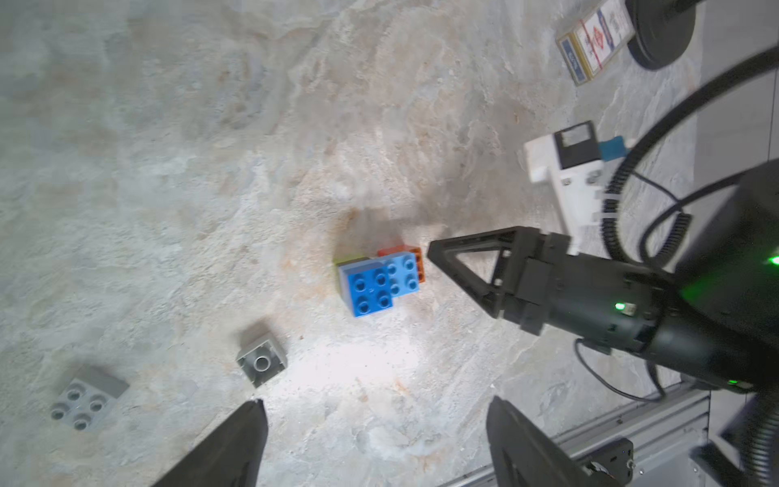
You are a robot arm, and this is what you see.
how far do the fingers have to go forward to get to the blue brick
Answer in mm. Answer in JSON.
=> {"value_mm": 123}
